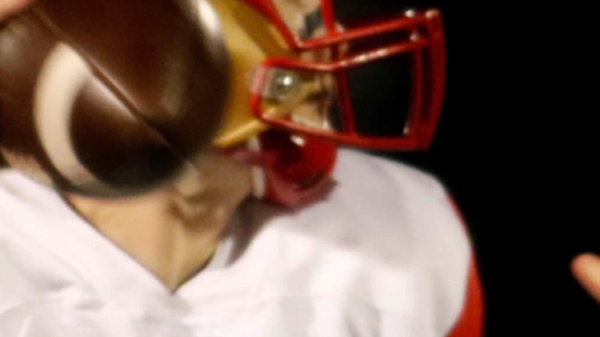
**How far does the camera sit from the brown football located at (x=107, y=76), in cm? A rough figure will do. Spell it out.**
one hundred thirty-two centimetres

